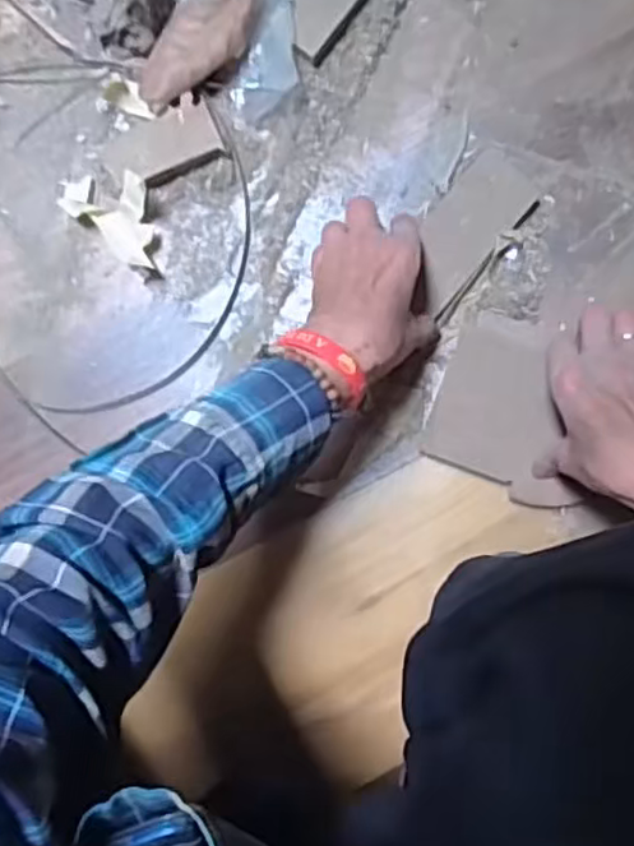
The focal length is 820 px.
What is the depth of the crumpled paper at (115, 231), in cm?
56.7
